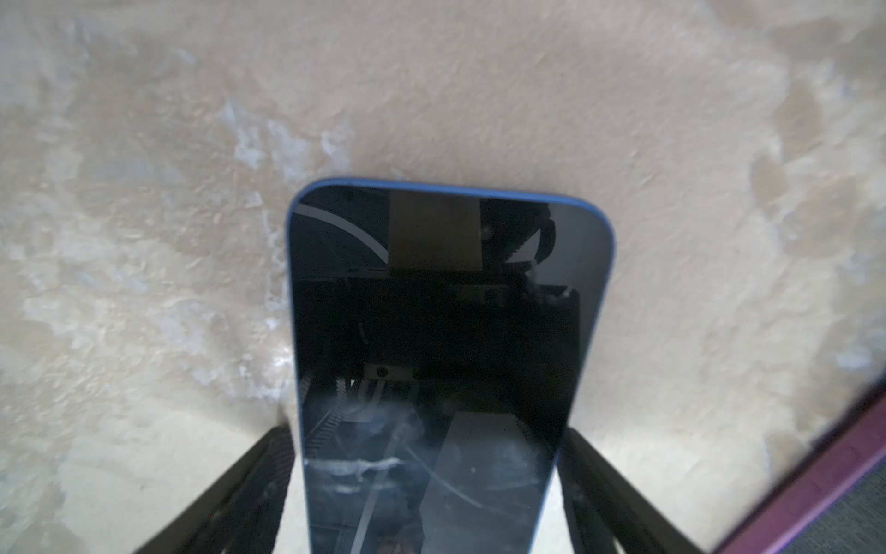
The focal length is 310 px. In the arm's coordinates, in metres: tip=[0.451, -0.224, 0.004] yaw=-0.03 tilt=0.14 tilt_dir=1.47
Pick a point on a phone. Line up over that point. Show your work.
Phone: pixel (450, 283)
Where the gripper would land: (429, 443)
Gap right in the image ≈ 0.004 m
Gap up in the image ≈ 0.052 m
Image right, in the arm's axes = (cos(yaw), sin(yaw)) = (cos(-0.03), sin(-0.03)) = (1.000, -0.030)
Image up, in the arm's axes = (-sin(yaw), cos(yaw)) = (0.030, 1.000)
Move = gap right × image right + gap up × image up = 0.004 × (1.000, -0.030) + 0.052 × (0.030, 1.000) = (0.006, 0.052) m
Target = tip + move = (0.451, -0.224) + (0.006, 0.052) = (0.457, -0.172) m
Distance to move = √(0.006² + 0.052²) = 0.052 m
Lined up before moving (within 0.02 m)? 0.052 ≥ 0.02, so no
